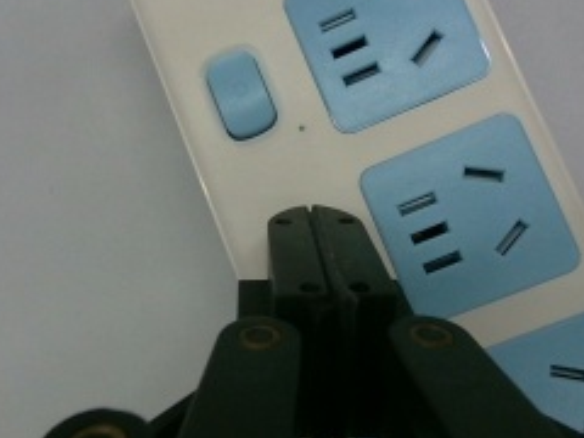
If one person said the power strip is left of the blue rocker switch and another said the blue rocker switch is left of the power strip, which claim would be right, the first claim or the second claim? The second claim.
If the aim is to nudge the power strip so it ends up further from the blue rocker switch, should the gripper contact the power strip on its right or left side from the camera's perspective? Left.
